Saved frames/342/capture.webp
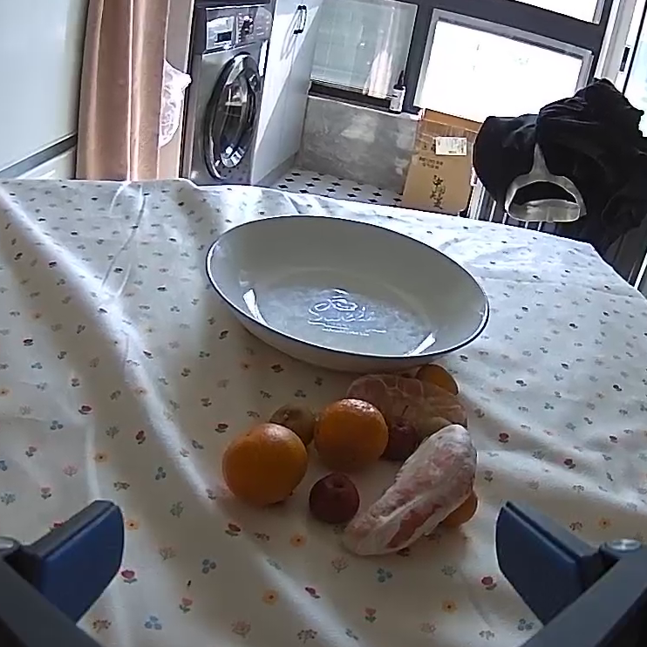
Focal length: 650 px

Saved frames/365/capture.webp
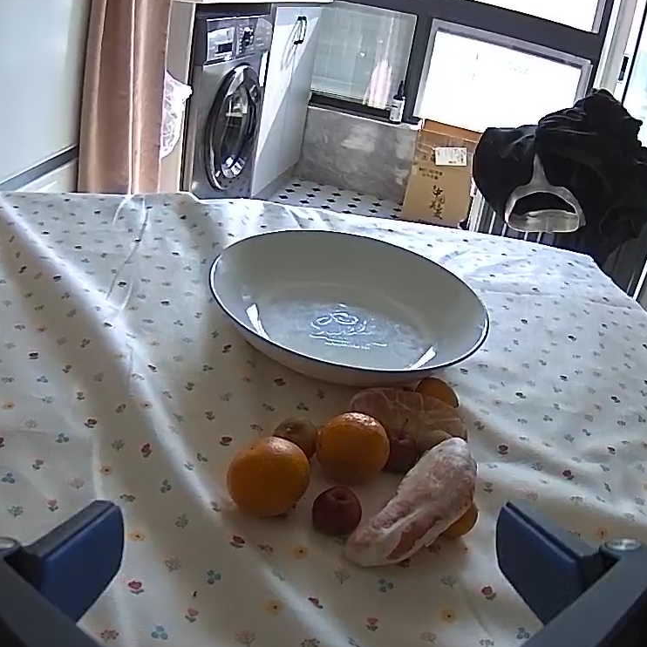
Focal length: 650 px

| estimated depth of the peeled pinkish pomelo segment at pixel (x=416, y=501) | 31.0 cm |
